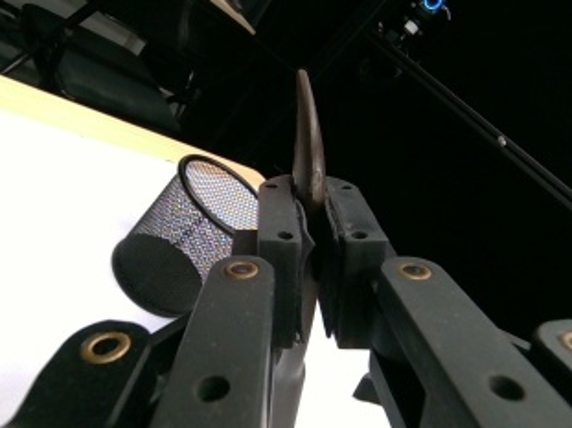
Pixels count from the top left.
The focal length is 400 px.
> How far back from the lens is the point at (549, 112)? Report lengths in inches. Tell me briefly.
It's 41.9 inches away.
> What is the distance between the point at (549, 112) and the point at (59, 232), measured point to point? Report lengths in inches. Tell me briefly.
Around 47.1 inches.
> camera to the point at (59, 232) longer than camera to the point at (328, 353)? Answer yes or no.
no
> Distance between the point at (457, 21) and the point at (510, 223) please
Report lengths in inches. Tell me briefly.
26.6 inches
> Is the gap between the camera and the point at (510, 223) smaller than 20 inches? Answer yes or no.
no
